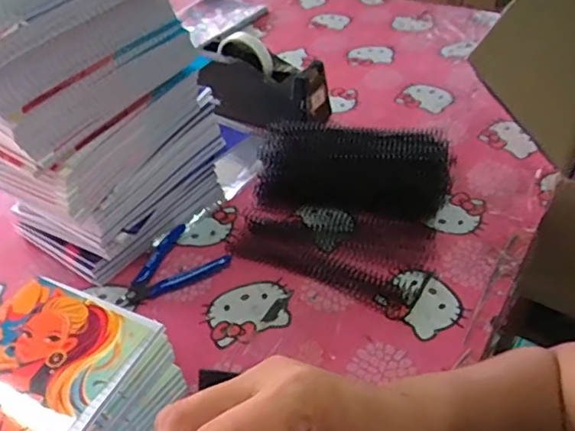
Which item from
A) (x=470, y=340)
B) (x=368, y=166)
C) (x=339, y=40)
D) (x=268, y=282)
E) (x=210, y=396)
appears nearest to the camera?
(x=210, y=396)

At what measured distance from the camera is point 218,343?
54.3 centimetres

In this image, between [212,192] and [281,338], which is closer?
[281,338]

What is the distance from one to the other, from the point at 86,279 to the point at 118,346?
0.14 meters

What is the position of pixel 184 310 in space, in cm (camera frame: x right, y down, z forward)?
(-10.5, 9.7, 57.2)

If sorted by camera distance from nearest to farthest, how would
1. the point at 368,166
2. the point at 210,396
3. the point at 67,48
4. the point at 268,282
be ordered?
1. the point at 210,396
2. the point at 67,48
3. the point at 268,282
4. the point at 368,166

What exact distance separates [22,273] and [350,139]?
40.9 cm

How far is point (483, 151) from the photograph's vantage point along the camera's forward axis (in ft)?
2.41

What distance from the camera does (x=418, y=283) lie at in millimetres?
577

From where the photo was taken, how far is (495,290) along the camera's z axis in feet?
1.85

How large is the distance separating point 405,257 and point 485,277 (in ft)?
0.28

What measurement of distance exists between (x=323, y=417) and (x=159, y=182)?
0.46 m

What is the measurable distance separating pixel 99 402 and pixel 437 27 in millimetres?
844

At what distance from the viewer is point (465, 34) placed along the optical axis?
3.176ft

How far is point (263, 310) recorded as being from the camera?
22.56 inches

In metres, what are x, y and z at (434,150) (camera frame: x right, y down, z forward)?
(0.175, -0.077, 0.664)

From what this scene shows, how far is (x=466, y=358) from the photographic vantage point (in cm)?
52.1

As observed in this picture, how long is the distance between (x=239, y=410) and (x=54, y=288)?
0.40 m

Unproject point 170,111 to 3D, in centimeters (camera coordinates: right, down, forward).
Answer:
(-12.7, -11.3, 60.5)

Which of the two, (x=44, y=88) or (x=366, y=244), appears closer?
(x=44, y=88)

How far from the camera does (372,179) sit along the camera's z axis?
658 millimetres

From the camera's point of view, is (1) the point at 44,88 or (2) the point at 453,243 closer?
(1) the point at 44,88

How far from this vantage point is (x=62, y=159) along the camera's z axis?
1.655ft
